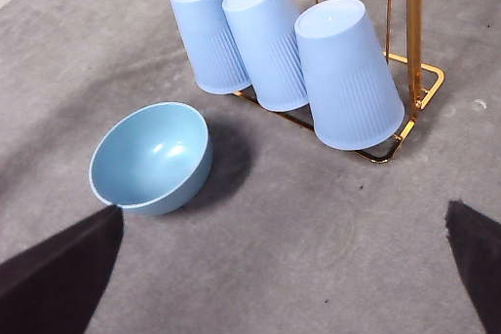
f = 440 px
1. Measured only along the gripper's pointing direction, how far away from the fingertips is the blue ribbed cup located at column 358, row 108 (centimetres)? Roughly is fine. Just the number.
22
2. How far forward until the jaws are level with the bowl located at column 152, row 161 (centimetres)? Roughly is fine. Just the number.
31
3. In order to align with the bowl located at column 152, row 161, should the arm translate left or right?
left
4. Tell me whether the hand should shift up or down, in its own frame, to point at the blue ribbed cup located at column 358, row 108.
down
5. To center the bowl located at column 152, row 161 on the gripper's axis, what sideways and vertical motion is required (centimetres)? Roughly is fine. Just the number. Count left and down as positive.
[14, 14]
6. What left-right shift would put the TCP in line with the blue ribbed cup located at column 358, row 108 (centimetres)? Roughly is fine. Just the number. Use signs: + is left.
-6
